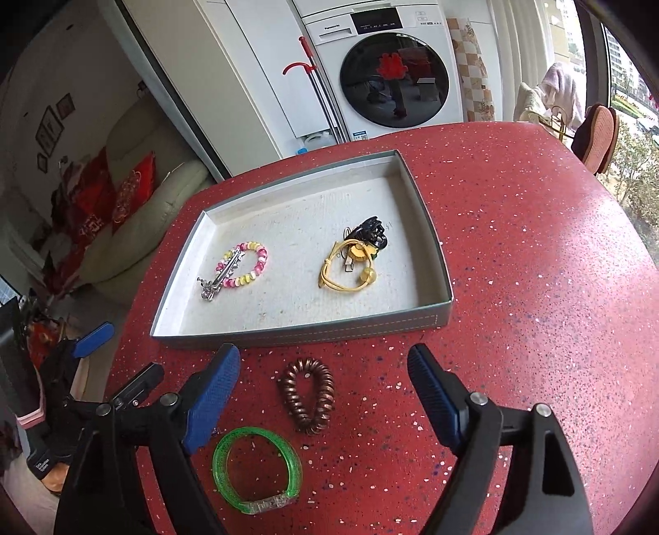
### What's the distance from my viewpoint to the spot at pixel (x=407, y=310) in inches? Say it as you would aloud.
Six inches.

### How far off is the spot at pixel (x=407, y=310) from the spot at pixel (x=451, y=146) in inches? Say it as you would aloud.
Eleven inches.

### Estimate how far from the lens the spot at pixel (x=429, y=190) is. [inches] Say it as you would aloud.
Ten inches.

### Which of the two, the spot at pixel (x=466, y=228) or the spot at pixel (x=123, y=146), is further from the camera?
The spot at pixel (x=123, y=146).

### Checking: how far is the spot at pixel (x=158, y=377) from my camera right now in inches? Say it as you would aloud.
Six inches.

